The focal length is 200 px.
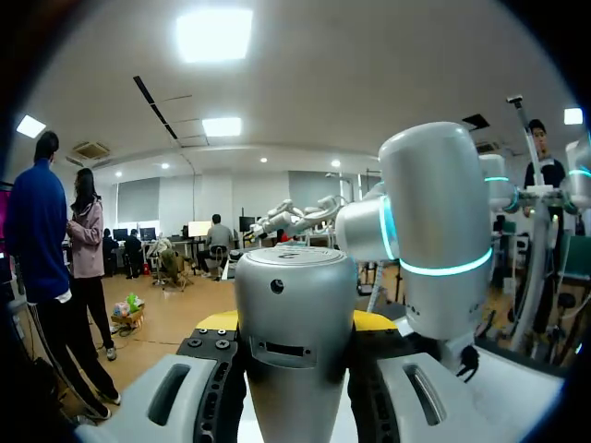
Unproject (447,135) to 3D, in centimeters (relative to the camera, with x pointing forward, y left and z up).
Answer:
(10.0, -10.7, 6.8)

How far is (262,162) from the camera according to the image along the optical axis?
4.38 meters

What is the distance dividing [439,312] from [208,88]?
250.5cm

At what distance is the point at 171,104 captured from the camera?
167.7 cm

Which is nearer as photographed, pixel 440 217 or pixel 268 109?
pixel 440 217

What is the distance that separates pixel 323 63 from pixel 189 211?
4.20m

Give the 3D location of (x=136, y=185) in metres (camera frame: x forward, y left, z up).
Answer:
(3.735, 4.352, 1.153)

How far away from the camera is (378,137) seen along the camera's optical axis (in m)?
3.23

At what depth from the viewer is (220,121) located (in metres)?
2.42

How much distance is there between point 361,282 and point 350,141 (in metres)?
2.72

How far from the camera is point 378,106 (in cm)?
219.8

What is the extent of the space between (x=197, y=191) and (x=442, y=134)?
16.293 ft

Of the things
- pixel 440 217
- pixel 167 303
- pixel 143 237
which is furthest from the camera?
pixel 143 237

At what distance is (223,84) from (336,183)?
3.93 metres

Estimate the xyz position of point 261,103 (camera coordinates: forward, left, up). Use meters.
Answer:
(2.160, 0.505, 1.640)

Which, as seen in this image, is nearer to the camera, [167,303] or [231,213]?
[167,303]

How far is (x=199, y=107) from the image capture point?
195.5cm

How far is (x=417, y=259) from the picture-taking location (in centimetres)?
13.5

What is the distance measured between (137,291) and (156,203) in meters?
2.39

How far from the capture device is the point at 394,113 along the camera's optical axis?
91.09 inches

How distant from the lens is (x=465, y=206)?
0.10 meters

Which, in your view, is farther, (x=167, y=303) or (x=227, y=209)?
(x=227, y=209)

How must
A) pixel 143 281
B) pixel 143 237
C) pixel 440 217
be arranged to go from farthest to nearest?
pixel 143 237 > pixel 143 281 > pixel 440 217
